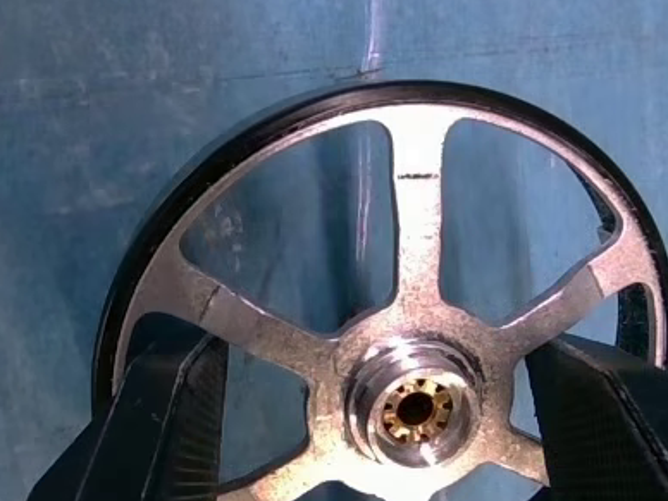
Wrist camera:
Q1. Estimate the camera's range to the spoked rotor at (388, 358). Roughly is fine.
A1. 4 inches from the camera.

Q2. Estimate the camera's range to the point at (612, 496). Roughly is fine.
A2. 3 inches from the camera.

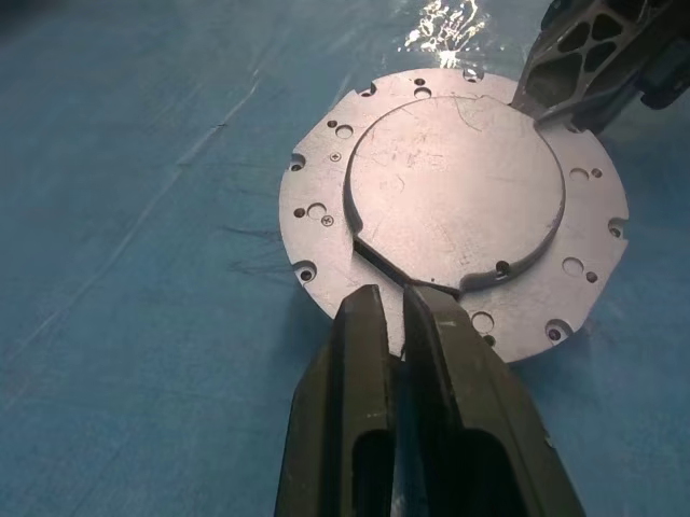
Q3. Estimate the camera's range to the point at (668, 140). Roughly is fine.
A3. 8 inches from the camera.

Q4. Estimate the camera's range to the lid at (459, 199). Roughly is fine.
A4. 4 inches from the camera.

